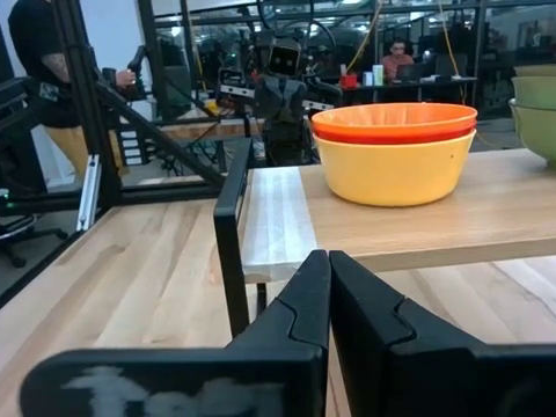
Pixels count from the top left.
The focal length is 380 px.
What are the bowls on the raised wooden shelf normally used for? They are normally used for holding or serving food.
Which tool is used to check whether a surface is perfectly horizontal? A spirit level
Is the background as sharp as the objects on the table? No, it is a bit blurrier
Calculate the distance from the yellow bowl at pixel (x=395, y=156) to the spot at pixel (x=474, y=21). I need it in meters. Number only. 4.42
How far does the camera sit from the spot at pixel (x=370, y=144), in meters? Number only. 0.24
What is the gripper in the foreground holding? Nothing
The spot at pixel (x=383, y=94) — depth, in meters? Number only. 3.71
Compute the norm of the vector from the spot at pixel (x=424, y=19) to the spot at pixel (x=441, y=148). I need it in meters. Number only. 4.24
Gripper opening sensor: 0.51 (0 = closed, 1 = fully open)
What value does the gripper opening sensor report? The gripper opening sensor reports 0.51.
